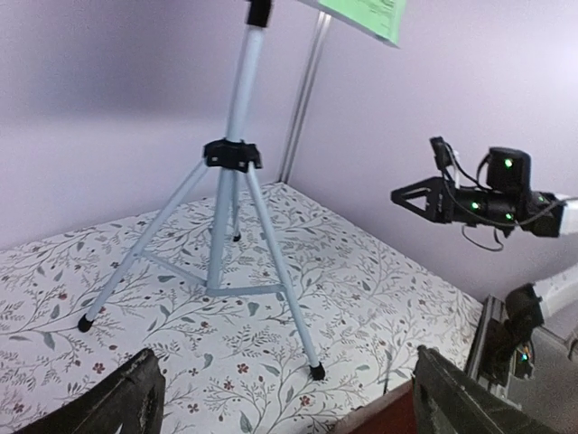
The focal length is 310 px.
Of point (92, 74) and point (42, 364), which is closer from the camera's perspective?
point (42, 364)

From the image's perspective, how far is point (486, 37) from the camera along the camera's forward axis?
0.547 metres

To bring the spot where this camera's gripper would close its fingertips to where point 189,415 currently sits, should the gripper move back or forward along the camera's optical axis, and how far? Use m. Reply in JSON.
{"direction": "forward", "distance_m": 0.211}

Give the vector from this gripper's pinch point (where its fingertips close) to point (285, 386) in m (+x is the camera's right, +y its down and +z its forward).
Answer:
(-0.001, 0.185, 0.283)

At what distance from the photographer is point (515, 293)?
47.2 cm

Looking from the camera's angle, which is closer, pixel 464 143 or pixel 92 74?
pixel 92 74

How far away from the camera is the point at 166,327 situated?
0.413 meters

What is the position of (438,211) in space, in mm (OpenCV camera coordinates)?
(229, -3, 426)

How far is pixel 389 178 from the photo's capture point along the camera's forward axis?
806mm

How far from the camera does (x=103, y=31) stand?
40.5cm

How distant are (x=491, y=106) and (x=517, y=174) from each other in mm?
339

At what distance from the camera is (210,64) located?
0.617 metres

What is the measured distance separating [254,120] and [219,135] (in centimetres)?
12.1

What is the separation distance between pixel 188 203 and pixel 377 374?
0.569 m

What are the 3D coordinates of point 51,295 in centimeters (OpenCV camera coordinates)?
(-37.6, 13.1, 38.3)

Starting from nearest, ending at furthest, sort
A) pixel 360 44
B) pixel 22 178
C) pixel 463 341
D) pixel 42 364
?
pixel 42 364, pixel 22 178, pixel 463 341, pixel 360 44

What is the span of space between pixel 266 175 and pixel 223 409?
28.89 inches

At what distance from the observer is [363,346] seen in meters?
0.470

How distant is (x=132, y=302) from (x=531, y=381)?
774mm

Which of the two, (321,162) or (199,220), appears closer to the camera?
(199,220)

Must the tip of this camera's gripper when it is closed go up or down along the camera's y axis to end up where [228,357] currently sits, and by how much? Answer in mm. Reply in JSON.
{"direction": "down", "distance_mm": 151}

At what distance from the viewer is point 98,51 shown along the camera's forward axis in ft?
1.379

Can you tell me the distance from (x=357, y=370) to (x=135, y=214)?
0.562 metres

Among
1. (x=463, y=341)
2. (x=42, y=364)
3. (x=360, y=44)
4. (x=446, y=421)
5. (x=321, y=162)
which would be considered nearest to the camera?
(x=446, y=421)

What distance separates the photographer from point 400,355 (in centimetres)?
46.2

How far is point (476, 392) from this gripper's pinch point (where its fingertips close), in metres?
0.060

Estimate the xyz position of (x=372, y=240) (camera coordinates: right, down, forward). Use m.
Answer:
(0.229, 0.073, 0.796)
